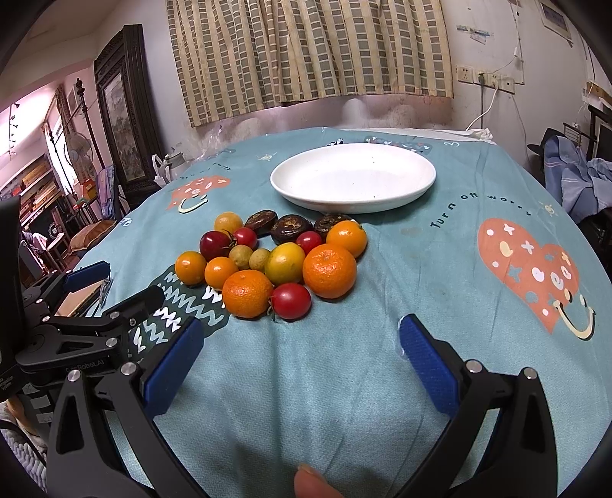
What does the red tomato measure across? 3.1 cm
Which of the red tomato and the empty white oval plate is the camera farther from? the empty white oval plate
Estimate the distance between the camera and the orange. 18.2 cm
